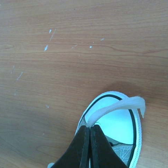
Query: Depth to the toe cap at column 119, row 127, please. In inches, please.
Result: 6.5 inches
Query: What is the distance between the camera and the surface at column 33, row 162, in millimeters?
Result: 251 millimeters
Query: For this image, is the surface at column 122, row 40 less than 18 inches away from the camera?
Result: yes
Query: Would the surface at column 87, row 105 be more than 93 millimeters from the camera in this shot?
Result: yes
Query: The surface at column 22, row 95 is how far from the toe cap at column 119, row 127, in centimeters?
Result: 21.7 centimeters
